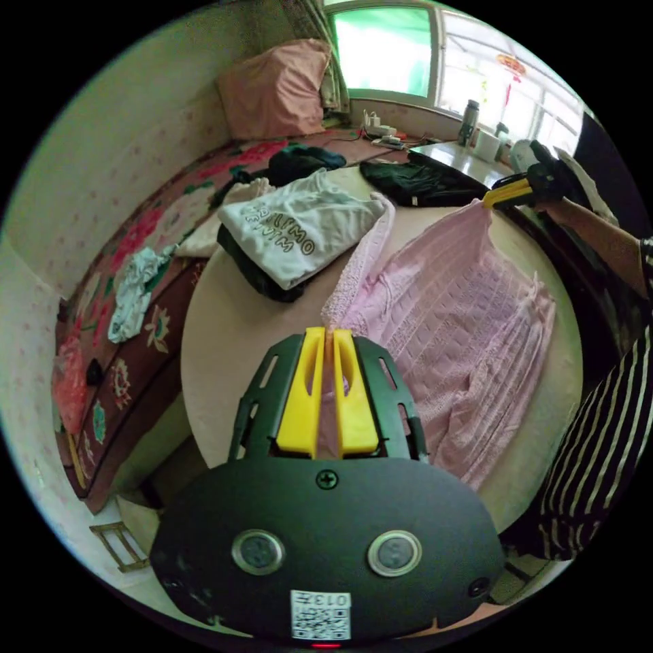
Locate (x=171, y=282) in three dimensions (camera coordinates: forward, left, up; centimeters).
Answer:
(44.5, 47.5, 14.8)

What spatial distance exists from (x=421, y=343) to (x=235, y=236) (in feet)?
1.189

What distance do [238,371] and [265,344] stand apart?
0.063m

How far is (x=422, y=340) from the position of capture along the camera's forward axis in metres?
0.271

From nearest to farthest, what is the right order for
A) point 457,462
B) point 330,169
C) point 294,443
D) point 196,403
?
point 294,443
point 457,462
point 196,403
point 330,169

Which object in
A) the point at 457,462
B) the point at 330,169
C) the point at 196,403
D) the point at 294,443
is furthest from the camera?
the point at 330,169

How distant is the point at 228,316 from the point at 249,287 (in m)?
0.068

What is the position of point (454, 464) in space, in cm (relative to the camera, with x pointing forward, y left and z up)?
(19.3, -17.3, -18.4)

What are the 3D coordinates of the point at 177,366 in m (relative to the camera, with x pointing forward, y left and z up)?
(0.396, 0.396, -0.091)

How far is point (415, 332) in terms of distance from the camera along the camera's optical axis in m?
0.276

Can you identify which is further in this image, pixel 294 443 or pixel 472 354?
pixel 472 354

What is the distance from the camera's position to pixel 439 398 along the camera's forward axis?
23.7cm

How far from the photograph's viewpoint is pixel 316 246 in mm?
300

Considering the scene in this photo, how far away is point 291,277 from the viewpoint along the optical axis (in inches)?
10.59

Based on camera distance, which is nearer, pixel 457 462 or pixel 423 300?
pixel 457 462

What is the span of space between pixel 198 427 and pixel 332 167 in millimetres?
776

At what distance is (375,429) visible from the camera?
0.066 meters

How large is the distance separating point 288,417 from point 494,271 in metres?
0.461

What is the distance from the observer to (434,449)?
0.212m

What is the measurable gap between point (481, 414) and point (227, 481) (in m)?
0.308

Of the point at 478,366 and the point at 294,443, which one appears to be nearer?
the point at 294,443

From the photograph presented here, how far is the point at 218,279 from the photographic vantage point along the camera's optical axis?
356 mm

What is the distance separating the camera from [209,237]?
457 mm
